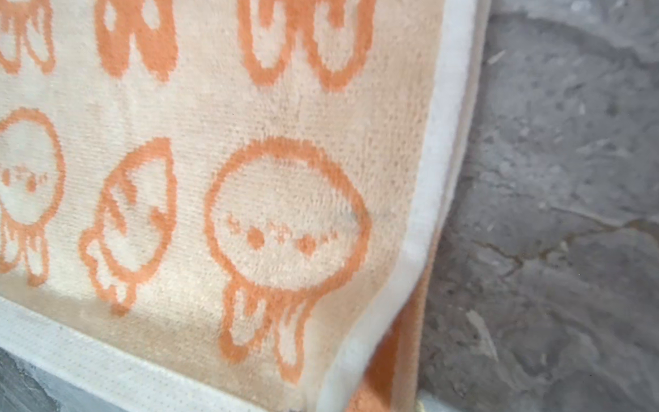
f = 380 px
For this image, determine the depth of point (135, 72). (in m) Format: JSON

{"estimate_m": 0.117}

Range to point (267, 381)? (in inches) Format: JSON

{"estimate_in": 4.3}

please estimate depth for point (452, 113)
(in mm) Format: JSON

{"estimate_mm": 87}

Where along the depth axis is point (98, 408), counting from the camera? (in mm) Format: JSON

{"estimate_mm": 177}

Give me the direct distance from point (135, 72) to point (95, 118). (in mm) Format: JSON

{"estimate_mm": 24}

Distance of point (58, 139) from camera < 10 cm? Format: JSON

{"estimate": false}

